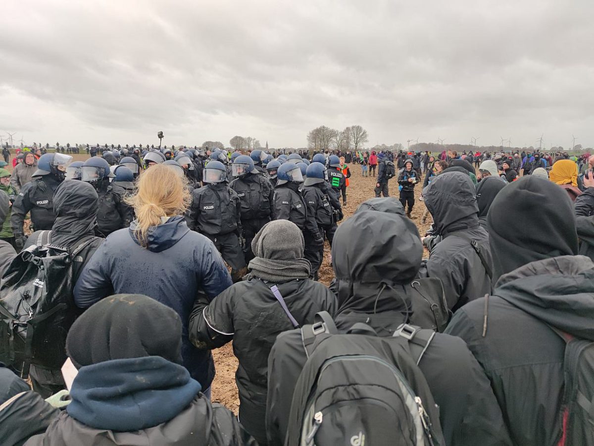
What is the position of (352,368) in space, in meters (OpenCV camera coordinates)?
(0.17, 0.44, 1.02)

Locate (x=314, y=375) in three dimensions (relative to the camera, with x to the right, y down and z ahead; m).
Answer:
(0.06, 0.48, 1.07)

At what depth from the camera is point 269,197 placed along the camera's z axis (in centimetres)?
684

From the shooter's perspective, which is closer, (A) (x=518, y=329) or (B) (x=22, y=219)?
(A) (x=518, y=329)

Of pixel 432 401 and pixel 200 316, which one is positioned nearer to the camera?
pixel 432 401

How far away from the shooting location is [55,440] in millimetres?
1028

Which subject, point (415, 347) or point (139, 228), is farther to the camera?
point (139, 228)

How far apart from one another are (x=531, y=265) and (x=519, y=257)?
0.51 feet

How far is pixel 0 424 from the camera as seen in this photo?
118 centimetres

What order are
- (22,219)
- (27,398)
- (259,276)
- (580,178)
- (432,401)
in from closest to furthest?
(432,401)
(27,398)
(259,276)
(22,219)
(580,178)

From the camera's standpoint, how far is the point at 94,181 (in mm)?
5309

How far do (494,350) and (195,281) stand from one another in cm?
186

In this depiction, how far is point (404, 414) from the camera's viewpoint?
0.97 meters

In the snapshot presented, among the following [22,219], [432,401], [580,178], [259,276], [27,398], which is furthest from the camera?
[580,178]

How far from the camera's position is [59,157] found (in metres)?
5.66

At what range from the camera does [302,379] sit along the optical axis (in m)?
1.12

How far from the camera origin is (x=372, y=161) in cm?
2705

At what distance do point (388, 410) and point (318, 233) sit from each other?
5410mm

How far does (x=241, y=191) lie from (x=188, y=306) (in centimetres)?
428

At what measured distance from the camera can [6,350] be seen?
7.29 feet

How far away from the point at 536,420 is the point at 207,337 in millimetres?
1792

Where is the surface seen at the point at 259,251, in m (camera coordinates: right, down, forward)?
(-0.25, 0.19, 2.23)

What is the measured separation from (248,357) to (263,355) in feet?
0.32
